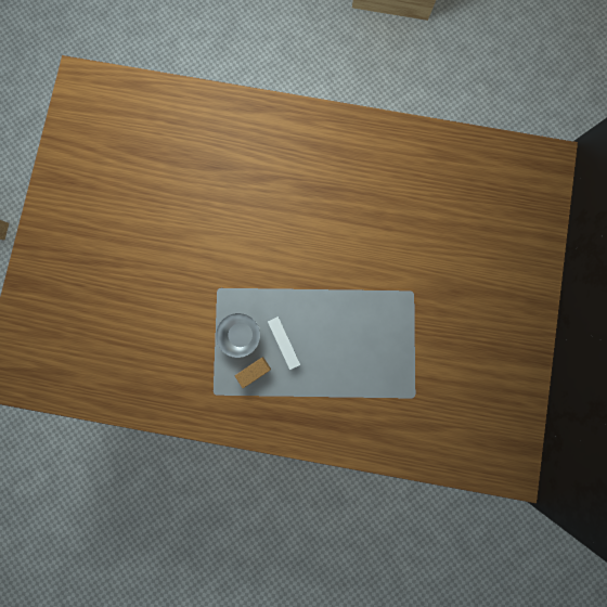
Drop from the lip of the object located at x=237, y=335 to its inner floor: 1.1 inches
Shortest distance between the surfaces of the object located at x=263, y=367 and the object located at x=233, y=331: 0.8 inches
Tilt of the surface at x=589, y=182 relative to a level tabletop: 90°
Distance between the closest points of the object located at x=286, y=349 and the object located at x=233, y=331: 0.9 inches
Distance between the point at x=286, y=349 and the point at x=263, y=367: 2.5 inches
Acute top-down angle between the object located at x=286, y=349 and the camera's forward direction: 26°
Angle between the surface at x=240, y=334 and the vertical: 90°
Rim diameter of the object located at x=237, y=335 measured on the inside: 3.7 inches
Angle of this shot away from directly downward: 5°
